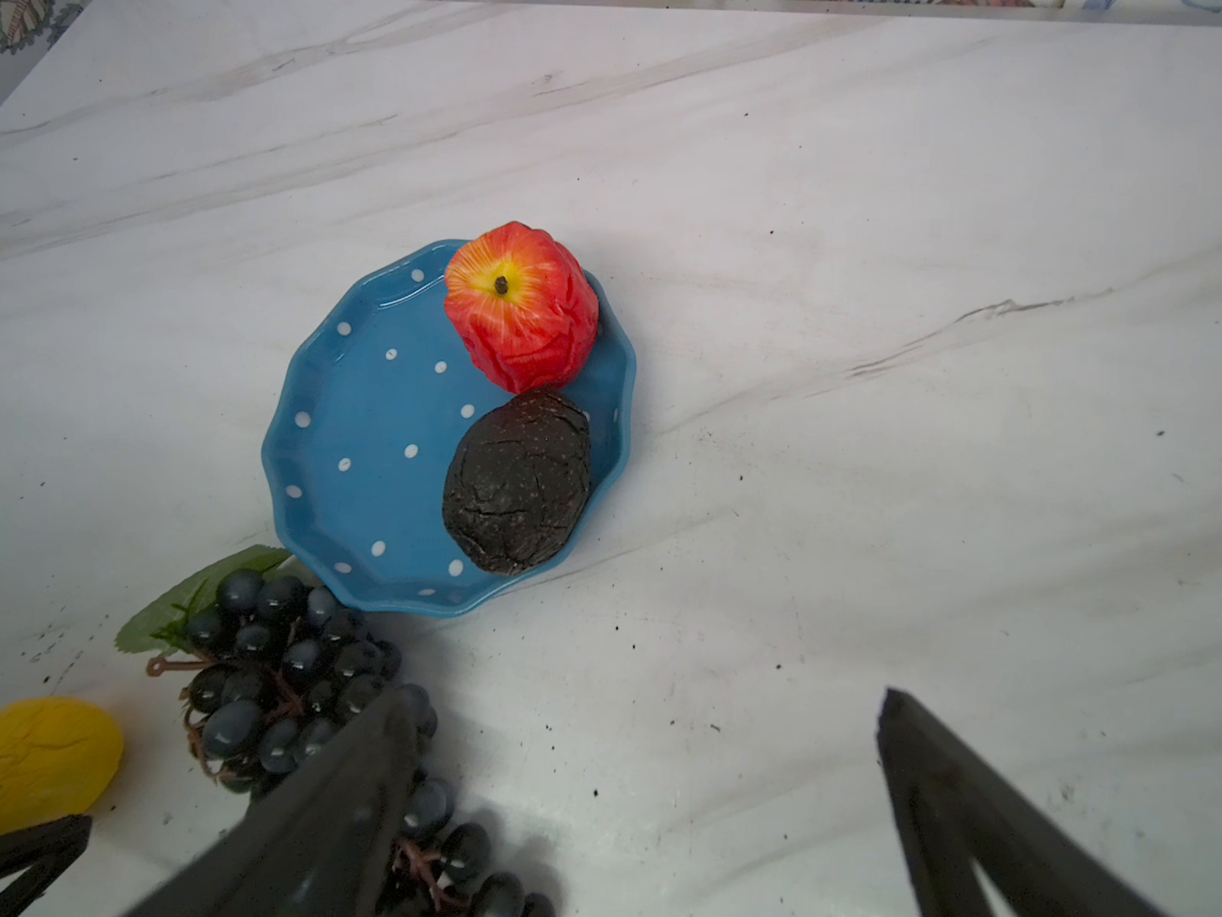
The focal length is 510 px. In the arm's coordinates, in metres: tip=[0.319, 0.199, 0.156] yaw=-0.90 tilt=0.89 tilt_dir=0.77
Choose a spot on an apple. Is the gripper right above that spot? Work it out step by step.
Apple: at (520, 297)
Spot straight below the gripper: (686, 707)
Error right in the image ~ -0.062 m
Error up in the image ~ 0.147 m
Image right, in the arm's axes = (cos(yaw), sin(yaw)) = (cos(-0.90), sin(-0.90)) = (0.622, -0.783)
Image up, in the arm's axes = (-sin(yaw), cos(yaw)) = (0.783, 0.622)
Move = error right * image right + error up * image up = -0.062 * (0.622, -0.783) + 0.147 * (0.783, 0.622) = (0.077, 0.140) m
New position = tip + move = (0.319, 0.199) + (0.077, 0.140) = (0.396, 0.339) m
Length of the move = sqrt(0.077**2 + 0.140**2) = 0.160 m
Lined up (within 0.02 m)? 0.160 >= 0.02, so no
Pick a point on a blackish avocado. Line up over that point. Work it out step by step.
Blackish avocado: at (515, 494)
Spot straight below the gripper: (686, 707)
Error right in the image ~ -0.061 m
Error up in the image ~ 0.070 m
Image right, in the arm's axes = (cos(yaw), sin(yaw)) = (cos(-0.90), sin(-0.90)) = (0.622, -0.783)
Image up, in the arm's axes = (-sin(yaw), cos(yaw)) = (0.783, 0.622)
Move = error right * image right + error up * image up = -0.061 * (0.622, -0.783) + 0.070 * (0.783, 0.622) = (0.017, 0.091) m
New position = tip + move = (0.319, 0.199) + (0.017, 0.091) = (0.336, 0.290) m
Length of the move = sqrt(0.017**2 + 0.091**2) = 0.093 m
Lined up before the move (within 0.02 m)? 0.093 >= 0.02, so no
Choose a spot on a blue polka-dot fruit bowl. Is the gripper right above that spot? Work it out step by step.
Blue polka-dot fruit bowl: at (388, 393)
Spot straight below the gripper: (686, 707)
Error right in the image ~ -0.161 m
Error up in the image ~ 0.146 m
Image right, in the arm's axes = (cos(yaw), sin(yaw)) = (cos(-0.90), sin(-0.90)) = (0.622, -0.783)
Image up, in the arm's axes = (-sin(yaw), cos(yaw)) = (0.783, 0.622)
Move = error right * image right + error up * image up = -0.161 * (0.622, -0.783) + 0.146 * (0.783, 0.622) = (0.014, 0.217) m
New position = tip + move = (0.319, 0.199) + (0.014, 0.217) = (0.333, 0.416) m
Length of the move = sqrt(0.014**2 + 0.217**2) = 0.217 m
Lined up (within 0.02 m)? 0.217 >= 0.02, so no
